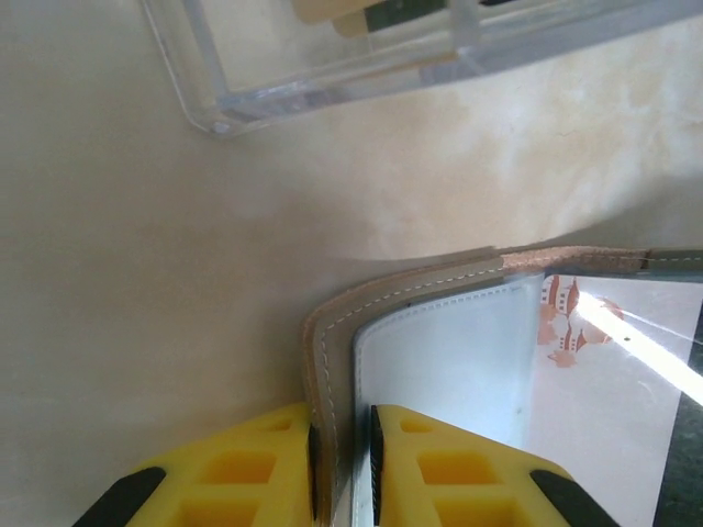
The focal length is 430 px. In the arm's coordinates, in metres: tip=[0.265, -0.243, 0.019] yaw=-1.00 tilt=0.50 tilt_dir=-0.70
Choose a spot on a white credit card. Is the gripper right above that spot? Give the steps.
White credit card: pixel (613, 372)
Where the gripper would land: (347, 424)
Offset right in the image ≈ 0.067 m
Offset up in the image ≈ 0.003 m
Image right, in the arm's axes = (cos(yaw), sin(yaw)) = (cos(-1.00), sin(-1.00)) = (0.540, -0.841)
Image up, in the arm's axes = (-sin(yaw), cos(yaw)) = (0.841, 0.540)
Move = offset right × image right + offset up × image up = 0.067 × (0.540, -0.841) + 0.003 × (0.841, 0.540) = (0.039, -0.055) m
Goal = tip + move = (0.265, -0.243) + (0.039, -0.055) = (0.304, -0.298) m
Distance to move = √(0.039² + (-0.055)²) = 0.067 m
Lined up (within 0.02 m)? 0.067 ≥ 0.02, so no
